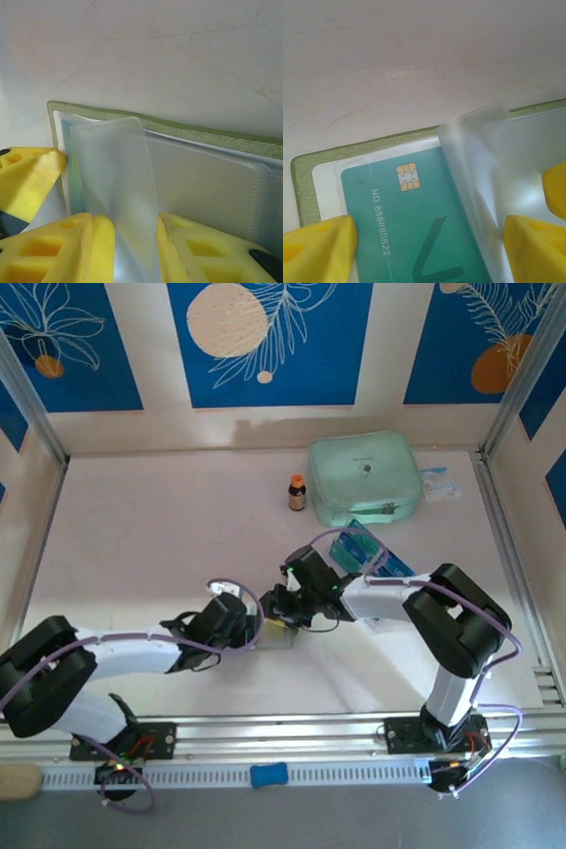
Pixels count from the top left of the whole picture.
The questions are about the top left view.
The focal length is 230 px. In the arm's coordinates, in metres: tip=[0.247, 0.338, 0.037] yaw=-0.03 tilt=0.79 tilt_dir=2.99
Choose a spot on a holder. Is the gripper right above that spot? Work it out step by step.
Holder: pixel (217, 133)
Spot straight below the gripper: (158, 201)
Error right in the picture: about 0.022 m
Error up in the picture: about 0.040 m
Picture right, in the arm's axes = (cos(yaw), sin(yaw)) = (cos(-0.03), sin(-0.03)) = (1.000, -0.030)
Picture up, in the arm's axes = (-sin(yaw), cos(yaw)) = (0.030, 1.000)
Move = error right * picture right + error up * picture up = 0.022 * (1.000, -0.030) + 0.040 * (0.030, 1.000) = (0.023, 0.039) m
New position = tip + move = (0.247, 0.338) + (0.023, 0.039) = (0.270, 0.377) m
Distance to move = sqrt(0.023^2 + 0.039^2) = 0.045 m
Lined up (within 0.02 m)? 0.045 >= 0.02, so no
